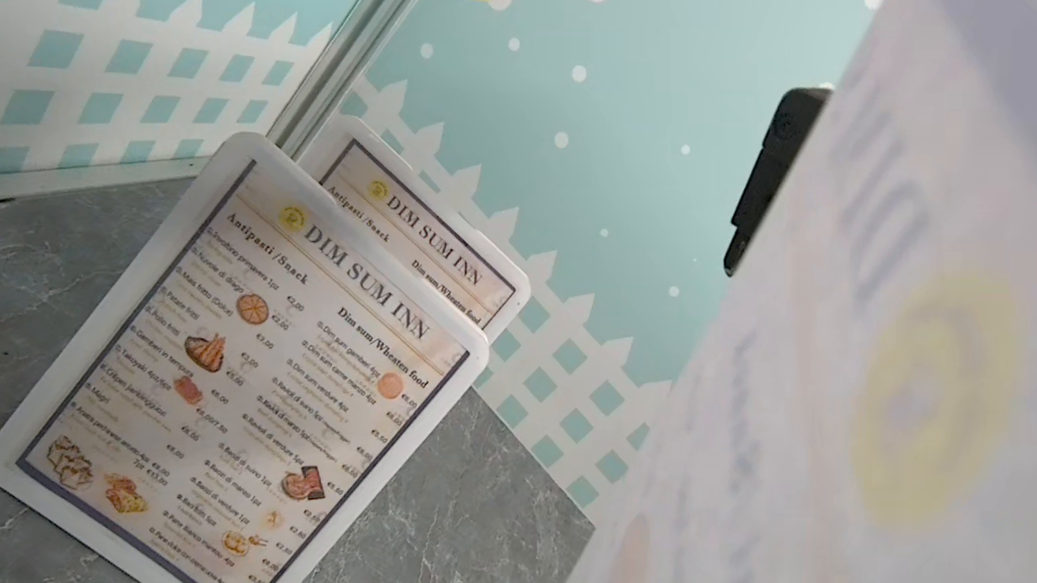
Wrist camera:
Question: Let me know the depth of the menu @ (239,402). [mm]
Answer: That's 359 millimeters.

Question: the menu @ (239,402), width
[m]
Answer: Maybe 0.21 meters.

